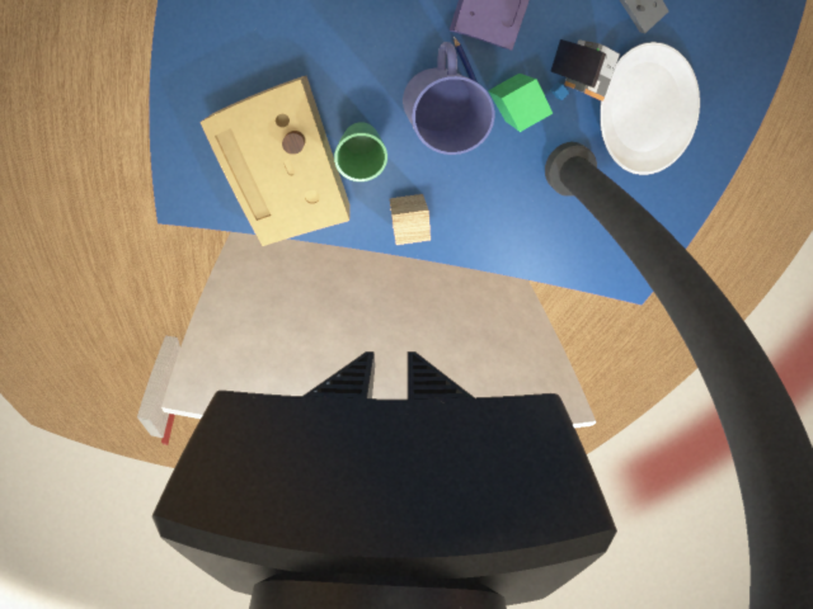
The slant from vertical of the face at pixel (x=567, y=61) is 24 deg.
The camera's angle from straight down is 45 deg.
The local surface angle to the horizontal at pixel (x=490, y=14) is 0 deg.
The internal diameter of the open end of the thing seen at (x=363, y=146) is 0.05 meters.
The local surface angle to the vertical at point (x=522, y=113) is 90 deg.
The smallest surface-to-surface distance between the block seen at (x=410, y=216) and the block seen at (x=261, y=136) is 0.06 meters.
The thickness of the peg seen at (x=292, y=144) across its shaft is 0.03 meters.
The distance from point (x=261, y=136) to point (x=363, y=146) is 0.14 meters.
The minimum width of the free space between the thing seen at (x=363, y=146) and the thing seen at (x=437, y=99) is 0.04 meters.
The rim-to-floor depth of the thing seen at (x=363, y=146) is 0.07 meters.
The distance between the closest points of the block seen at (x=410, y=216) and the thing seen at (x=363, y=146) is 0.07 meters.
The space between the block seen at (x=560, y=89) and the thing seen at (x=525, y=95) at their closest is 0.03 meters.
